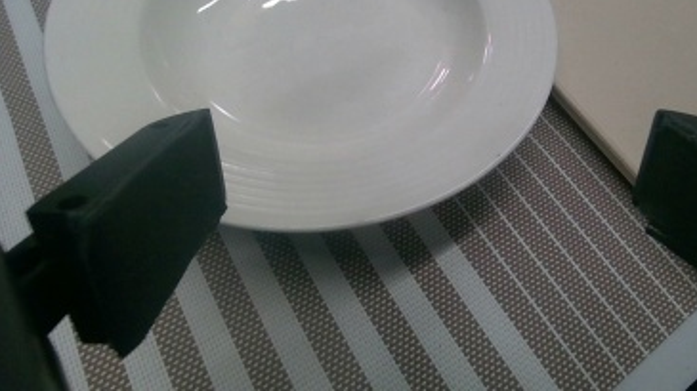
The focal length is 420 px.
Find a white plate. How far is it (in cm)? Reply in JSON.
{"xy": [359, 44], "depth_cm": 20.7}
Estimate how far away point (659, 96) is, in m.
0.212
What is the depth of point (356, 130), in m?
0.183
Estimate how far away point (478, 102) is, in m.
0.171
